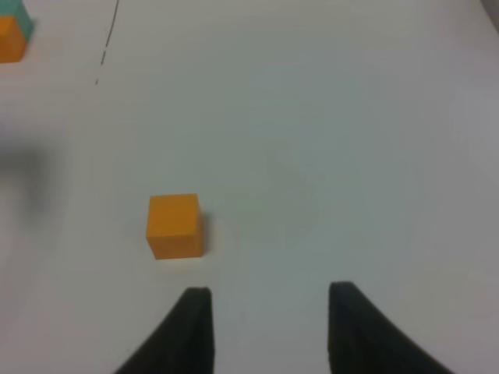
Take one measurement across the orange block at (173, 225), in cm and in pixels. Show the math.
Actual size ≈ 5.3 cm
Endpoints: (172, 195), (175, 258)
Size in the image = √((175 - 172)² + (258 - 195)²) = 63 px
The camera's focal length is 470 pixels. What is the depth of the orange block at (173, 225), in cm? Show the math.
Distance = focal length × actual size / size in the image = 470 × 5.3 / 63 = 39.5 cm
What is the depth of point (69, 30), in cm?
62.4
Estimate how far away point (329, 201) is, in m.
0.431
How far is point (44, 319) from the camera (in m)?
0.373
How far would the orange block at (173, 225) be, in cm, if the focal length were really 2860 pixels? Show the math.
Distance = focal length × actual size / size in the image = 2860 × 5.3 / 63 = 240.6 cm
